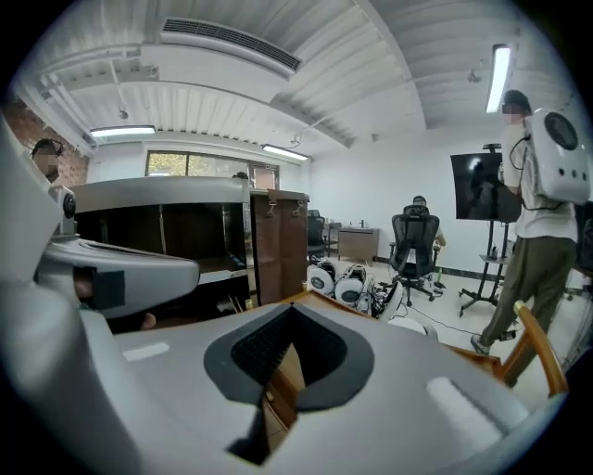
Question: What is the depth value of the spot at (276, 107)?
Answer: About 1742 mm

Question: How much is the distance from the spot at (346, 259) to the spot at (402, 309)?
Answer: About 1940 mm

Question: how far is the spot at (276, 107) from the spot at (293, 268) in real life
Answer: About 2430 mm

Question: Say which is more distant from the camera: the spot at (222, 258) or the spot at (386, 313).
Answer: The spot at (386, 313)

